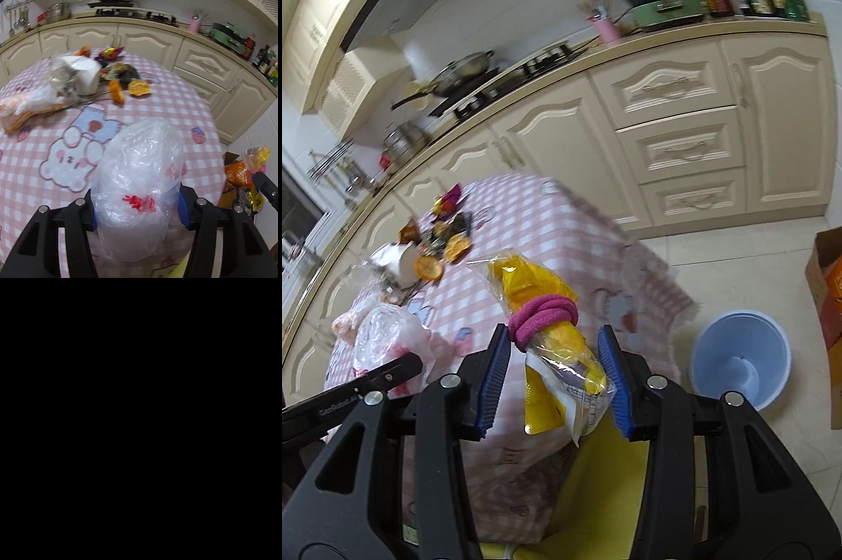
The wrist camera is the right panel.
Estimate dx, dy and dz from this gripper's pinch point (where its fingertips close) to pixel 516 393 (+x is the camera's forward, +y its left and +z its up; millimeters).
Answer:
(30, 27, -45)

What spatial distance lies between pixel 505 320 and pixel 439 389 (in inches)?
5.05

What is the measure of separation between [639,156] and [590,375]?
0.856 meters

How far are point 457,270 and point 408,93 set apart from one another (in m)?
1.718

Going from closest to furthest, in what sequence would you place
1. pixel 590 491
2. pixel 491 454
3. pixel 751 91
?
pixel 491 454, pixel 590 491, pixel 751 91

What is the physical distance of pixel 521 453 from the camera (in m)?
0.162

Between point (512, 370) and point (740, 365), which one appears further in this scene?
point (740, 365)

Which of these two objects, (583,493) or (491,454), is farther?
(583,493)

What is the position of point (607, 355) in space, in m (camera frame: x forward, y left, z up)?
(0.103, -0.018, -0.030)

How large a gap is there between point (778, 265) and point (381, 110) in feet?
8.257

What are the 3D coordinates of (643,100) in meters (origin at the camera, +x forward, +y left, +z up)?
(0.622, -0.244, 0.517)

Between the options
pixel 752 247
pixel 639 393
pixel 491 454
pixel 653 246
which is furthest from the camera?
pixel 653 246

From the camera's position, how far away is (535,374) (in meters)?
0.119

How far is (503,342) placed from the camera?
0.108m

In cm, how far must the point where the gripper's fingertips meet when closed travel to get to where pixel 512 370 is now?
6.1

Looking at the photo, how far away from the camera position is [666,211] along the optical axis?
3.122ft

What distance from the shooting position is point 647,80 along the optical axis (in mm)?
562

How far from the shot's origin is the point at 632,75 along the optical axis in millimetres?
563

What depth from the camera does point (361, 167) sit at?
56.87 inches

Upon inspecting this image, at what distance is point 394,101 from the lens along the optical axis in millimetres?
1256

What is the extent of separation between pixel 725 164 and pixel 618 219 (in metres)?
0.495

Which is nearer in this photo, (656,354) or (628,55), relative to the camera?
(656,354)

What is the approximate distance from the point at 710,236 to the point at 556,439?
40.47 inches

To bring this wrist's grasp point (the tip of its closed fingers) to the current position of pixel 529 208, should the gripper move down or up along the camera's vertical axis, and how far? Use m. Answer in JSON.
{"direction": "up", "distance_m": 0.111}

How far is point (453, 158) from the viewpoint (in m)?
0.969

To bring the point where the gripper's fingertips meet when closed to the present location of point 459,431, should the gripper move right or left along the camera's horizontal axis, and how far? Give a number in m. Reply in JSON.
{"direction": "left", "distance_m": 0.028}

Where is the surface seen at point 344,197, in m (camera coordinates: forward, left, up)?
(1.364, 1.557, 0.564)
